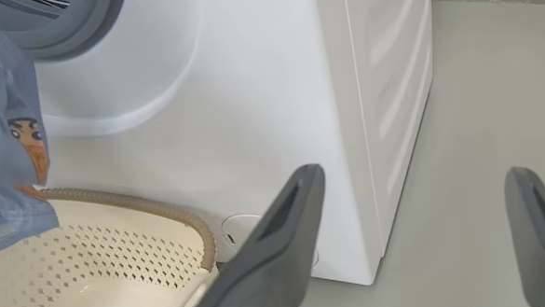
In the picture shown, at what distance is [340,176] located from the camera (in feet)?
1.156

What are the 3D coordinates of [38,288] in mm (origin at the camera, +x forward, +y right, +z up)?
(557, -233, -136)

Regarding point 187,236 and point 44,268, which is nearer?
point 187,236

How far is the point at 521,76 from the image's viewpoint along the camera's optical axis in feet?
2.053

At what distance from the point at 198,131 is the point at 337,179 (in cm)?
11.2

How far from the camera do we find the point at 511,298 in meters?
0.418

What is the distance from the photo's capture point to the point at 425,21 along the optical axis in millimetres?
544

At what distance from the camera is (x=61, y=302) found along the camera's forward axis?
0.569 m

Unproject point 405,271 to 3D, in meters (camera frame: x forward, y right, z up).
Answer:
(0.475, 0.137, -0.124)

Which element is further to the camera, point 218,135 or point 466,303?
point 466,303

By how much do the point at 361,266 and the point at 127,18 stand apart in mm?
283

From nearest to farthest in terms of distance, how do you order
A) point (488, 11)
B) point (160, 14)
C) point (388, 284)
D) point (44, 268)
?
1. point (160, 14)
2. point (388, 284)
3. point (44, 268)
4. point (488, 11)

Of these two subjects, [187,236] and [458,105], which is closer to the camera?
[187,236]

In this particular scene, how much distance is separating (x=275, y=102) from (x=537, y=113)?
1.422 ft

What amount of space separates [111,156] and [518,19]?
669 millimetres

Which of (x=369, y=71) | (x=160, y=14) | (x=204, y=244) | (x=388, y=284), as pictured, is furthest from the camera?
(x=388, y=284)

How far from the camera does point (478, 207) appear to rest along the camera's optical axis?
1.637ft

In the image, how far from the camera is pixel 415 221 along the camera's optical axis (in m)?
0.512

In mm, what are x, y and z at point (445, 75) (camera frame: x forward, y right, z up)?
(672, 265, 120)

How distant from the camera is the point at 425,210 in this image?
1.697 feet

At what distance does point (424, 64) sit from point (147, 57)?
1.183ft

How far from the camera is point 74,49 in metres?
0.394

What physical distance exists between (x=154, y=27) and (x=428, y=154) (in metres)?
0.374
